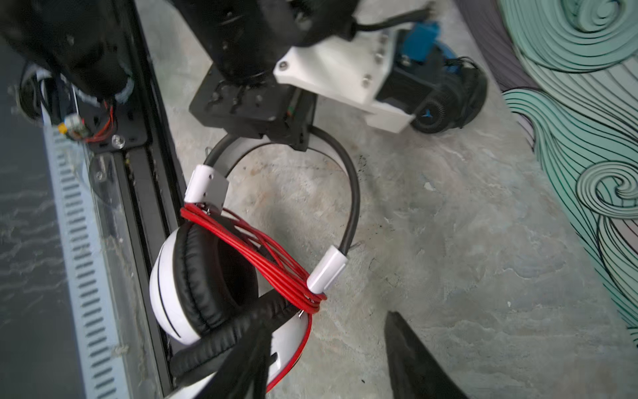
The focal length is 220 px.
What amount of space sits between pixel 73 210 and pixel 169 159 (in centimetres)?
12.4

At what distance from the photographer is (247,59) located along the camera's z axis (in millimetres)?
128

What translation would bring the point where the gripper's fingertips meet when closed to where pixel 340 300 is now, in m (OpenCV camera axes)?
(0.020, 0.100, 0.252)

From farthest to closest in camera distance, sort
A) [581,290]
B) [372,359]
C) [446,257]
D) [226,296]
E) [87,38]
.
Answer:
[581,290], [446,257], [372,359], [87,38], [226,296]

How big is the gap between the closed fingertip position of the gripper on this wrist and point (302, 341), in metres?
0.090

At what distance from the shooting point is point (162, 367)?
0.276 metres

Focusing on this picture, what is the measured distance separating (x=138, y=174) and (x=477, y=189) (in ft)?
1.961

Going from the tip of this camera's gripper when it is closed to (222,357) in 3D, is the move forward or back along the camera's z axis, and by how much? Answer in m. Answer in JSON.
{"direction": "forward", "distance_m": 0.043}

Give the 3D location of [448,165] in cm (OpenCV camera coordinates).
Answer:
(24.5, -5.8, 45.9)

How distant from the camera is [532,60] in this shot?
50.2 cm

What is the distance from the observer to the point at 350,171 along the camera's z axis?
0.196m

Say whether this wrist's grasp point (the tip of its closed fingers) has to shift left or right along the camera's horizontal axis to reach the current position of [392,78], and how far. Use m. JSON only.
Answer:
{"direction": "right", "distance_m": 0.037}

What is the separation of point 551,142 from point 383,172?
16.49 inches

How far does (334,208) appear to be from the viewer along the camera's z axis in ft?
1.249

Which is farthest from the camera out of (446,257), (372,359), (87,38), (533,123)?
(533,123)

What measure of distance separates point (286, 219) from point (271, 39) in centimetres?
26.3

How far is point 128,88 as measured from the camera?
1.080ft

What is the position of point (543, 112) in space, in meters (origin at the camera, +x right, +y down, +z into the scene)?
(0.488, -0.178, 0.509)

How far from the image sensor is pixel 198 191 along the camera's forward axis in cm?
18.8

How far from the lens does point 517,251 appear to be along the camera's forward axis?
448 millimetres

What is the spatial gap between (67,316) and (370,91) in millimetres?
406

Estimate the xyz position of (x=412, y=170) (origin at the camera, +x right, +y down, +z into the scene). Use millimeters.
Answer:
(165, -48, 436)

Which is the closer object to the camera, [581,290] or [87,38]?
[87,38]

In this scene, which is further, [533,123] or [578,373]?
[533,123]

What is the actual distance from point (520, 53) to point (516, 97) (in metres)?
0.090

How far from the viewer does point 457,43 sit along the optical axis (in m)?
0.559

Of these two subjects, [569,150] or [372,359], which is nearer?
[372,359]
